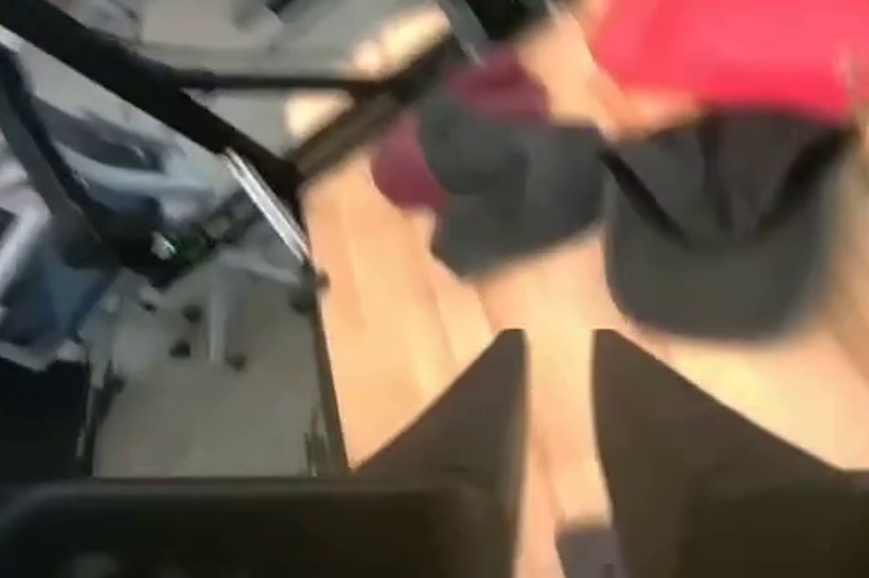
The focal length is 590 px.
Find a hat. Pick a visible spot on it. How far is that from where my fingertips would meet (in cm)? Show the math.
Where the fingertips would meet: at (562, 356), depth ≈ 10.9 cm
Hat: at (719, 186), depth ≈ 50.5 cm
Ahead = object depth − fingertip depth = 50.5 − 10.9 = 39.6 cm
Right of the fingertips ≈ 17.3 cm
Down from the fingertips ≈ -7.9 cm
Straight-line distance = √(ahead² + right² + down²) = √(39.6² + 17.3² + (-7.9)²) = 43.9 cm
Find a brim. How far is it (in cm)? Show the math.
Location: (735, 289)
Opposite edges: (606, 263), (830, 255)
Size in pixels = √((830 − 606)² + (263 − 255)²) = 224 px
Actual size ≈ 16.9 cm
Distance = focal length × actual size / size in pixels = 590 × 16.9 / 224 = 44.5 cm
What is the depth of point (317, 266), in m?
0.743
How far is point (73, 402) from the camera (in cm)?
230.8
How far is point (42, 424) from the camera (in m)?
2.181
